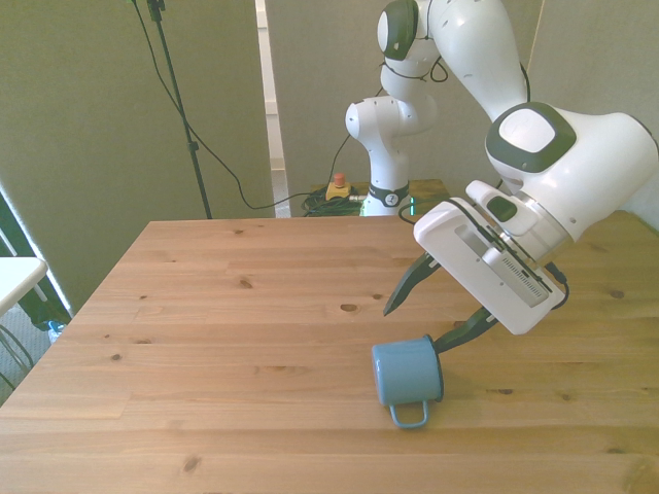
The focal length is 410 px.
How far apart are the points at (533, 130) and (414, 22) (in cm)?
36.0
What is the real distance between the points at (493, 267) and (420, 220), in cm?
10.3
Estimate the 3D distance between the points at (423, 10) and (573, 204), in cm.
46.3
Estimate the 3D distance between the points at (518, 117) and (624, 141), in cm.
11.4
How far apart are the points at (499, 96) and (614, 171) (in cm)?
26.7
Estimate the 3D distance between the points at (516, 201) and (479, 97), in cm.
26.6
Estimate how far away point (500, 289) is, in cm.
49.5
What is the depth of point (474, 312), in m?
0.53
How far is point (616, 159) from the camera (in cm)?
42.1
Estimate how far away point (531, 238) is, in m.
0.45
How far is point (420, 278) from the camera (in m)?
0.51
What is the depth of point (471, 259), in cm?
48.6
